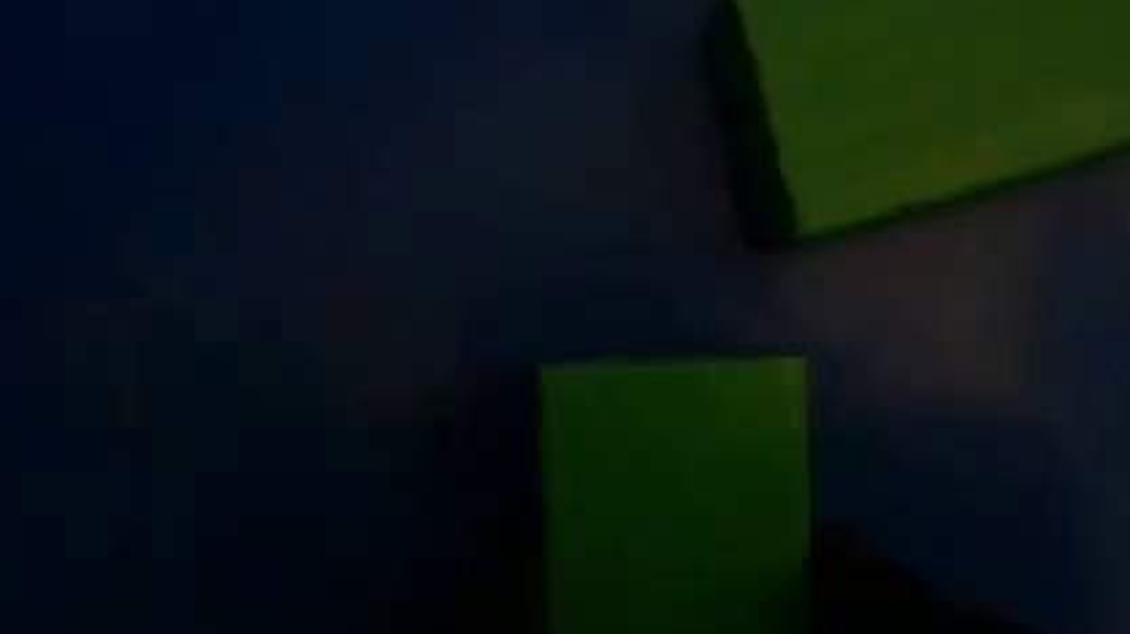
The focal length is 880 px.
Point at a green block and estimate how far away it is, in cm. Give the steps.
Position in the image: (673, 437)
Edge pixels: (551, 621), (803, 621)
Span in the image = 803 − 551 = 252 px
Real span ≈ 2.6 cm
Depth = focal length × real span / span in the image = 880 × 2.6 / 252 = 9.1 cm
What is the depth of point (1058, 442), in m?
0.099
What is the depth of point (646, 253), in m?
0.098
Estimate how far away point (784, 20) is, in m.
0.083
